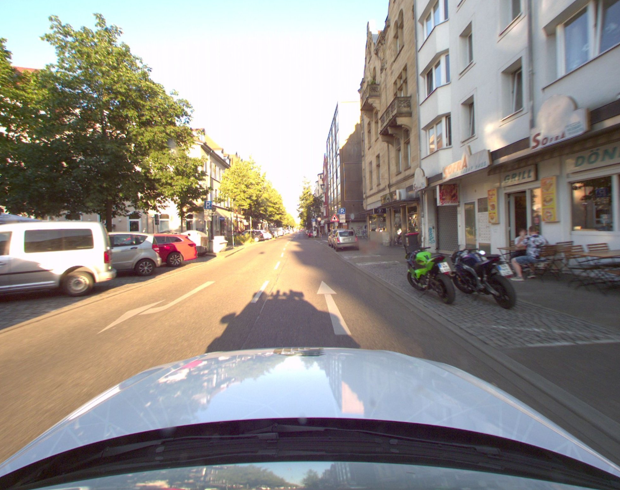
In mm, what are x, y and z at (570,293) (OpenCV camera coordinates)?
(5247, 943, 6567)

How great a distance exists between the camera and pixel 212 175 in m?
44.5

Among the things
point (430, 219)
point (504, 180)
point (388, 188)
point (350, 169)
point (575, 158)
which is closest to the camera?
point (575, 158)

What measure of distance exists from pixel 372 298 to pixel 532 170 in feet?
21.3

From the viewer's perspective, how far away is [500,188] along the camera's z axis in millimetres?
10904

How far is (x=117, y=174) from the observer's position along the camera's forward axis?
1350cm

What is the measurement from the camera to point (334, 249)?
2438 centimetres

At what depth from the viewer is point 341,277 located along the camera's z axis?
10.2 meters

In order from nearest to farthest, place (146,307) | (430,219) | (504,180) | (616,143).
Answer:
1. (146,307)
2. (616,143)
3. (504,180)
4. (430,219)

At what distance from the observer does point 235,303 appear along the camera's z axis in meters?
6.61

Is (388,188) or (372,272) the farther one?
(388,188)

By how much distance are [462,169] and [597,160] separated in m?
3.96

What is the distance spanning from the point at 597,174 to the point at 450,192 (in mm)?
6061

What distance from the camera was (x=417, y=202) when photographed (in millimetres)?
18435

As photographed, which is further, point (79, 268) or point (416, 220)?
point (416, 220)

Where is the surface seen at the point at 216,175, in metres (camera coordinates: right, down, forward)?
(-14.75, -10.68, 47.01)

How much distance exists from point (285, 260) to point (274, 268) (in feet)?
11.8

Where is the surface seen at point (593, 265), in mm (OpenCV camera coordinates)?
(5793, 413, 6671)

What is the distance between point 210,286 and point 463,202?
10913 mm

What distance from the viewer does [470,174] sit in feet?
40.5

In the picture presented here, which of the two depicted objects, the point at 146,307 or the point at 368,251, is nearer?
the point at 146,307

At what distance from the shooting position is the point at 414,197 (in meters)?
18.3

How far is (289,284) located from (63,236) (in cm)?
581
